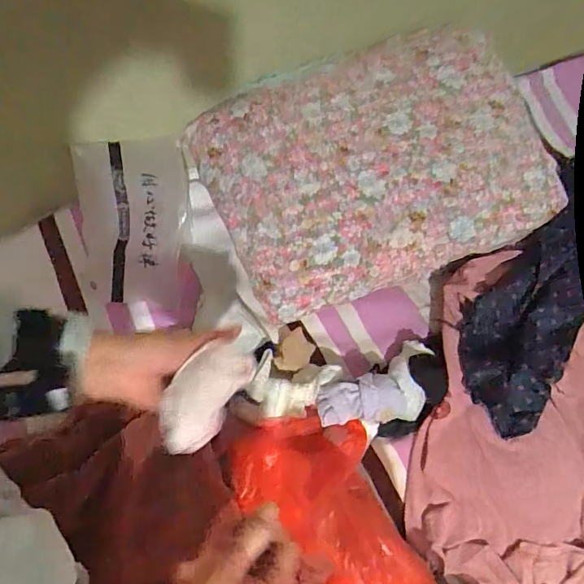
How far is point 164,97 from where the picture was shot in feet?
2.168

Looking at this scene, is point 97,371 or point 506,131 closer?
point 97,371

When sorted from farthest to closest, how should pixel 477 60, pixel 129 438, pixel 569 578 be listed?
pixel 477 60 > pixel 569 578 > pixel 129 438

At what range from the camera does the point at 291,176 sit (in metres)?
0.594

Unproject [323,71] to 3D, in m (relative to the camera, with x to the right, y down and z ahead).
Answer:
(0.042, -0.294, 0.641)

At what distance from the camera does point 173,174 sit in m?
0.661

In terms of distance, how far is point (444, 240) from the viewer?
0.611 meters

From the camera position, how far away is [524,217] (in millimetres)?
627

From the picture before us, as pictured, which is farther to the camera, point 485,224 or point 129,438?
point 485,224

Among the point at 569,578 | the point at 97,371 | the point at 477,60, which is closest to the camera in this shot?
the point at 97,371

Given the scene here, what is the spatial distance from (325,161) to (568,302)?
0.360 meters

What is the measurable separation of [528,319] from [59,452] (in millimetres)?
584

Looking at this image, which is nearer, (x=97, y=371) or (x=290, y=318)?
(x=97, y=371)

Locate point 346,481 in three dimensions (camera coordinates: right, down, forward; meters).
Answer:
(0.061, 0.214, 0.542)

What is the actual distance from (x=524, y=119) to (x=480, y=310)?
25.9cm

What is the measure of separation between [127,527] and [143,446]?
80 mm

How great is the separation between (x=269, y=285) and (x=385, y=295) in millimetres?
205

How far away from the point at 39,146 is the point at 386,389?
0.561 metres

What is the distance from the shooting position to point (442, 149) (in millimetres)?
604

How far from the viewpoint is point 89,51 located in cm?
59.1

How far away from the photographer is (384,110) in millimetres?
616

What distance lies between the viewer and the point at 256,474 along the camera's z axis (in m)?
0.544

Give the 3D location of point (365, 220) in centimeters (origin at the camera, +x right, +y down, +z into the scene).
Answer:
(9.1, -8.9, 59.1)
